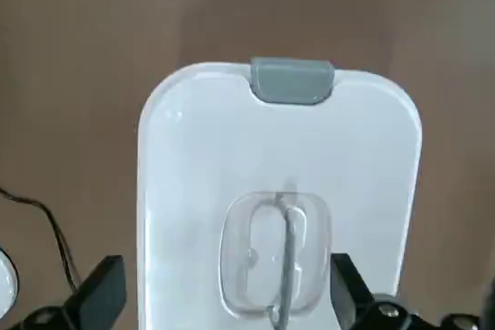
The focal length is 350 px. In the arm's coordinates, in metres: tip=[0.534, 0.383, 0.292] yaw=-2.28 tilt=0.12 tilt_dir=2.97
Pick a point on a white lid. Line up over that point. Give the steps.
White lid: at (215, 146)
Where the gripper would land: (229, 168)
Offset right in the image: about -0.011 m
Offset up in the image: about 0.019 m
Image right, in the arm's axes = (cos(yaw), sin(yaw)) = (cos(-2.28), sin(-2.28)) = (-0.651, -0.759)
Image up, in the arm's axes = (-sin(yaw), cos(yaw)) = (0.759, -0.651)
Move = offset right * image right + offset up * image up = -0.011 * (-0.651, -0.759) + 0.019 * (0.759, -0.651) = (0.022, -0.004) m
Goal = tip + move = (0.534, 0.383) + (0.022, -0.004) = (0.556, 0.379) m
Length of the move = sqrt(0.022^2 + (-0.004)^2) = 0.022 m
Lined up before moving (within 0.02 m)? 0.022 >= 0.02, so no
